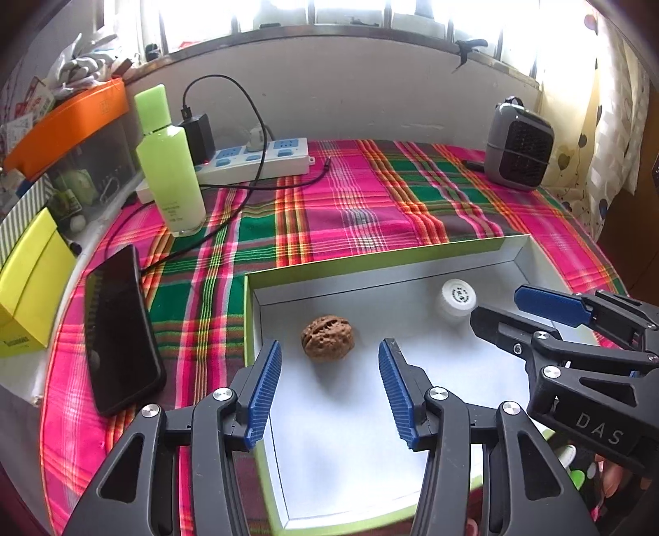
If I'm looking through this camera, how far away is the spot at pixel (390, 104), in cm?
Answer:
40.4
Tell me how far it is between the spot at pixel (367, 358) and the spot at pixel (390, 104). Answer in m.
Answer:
0.480
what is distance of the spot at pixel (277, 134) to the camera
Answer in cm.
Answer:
42.2
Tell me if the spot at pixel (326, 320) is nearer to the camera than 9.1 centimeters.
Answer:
no
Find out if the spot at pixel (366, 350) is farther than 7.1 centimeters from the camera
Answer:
yes
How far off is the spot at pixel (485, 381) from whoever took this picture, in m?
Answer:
0.136
